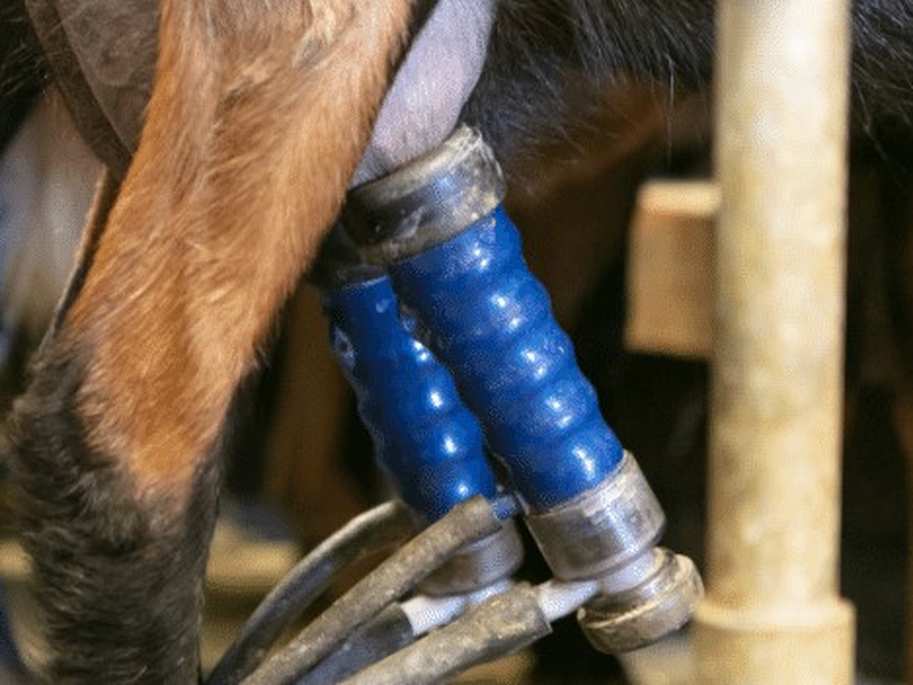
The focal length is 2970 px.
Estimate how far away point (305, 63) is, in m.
0.94
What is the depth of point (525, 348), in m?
0.97
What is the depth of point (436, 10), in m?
0.98
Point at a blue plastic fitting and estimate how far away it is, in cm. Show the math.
Location: (525, 385)
Opposite edges: (404, 166), (658, 639)
Span in the image = √((658 - 404)² + (639 - 166)²) = 537 px
Actual span ≈ 17.5 cm
Depth = focal length × actual span / span in the image = 2970 × 17.5 / 537 = 96.8 cm
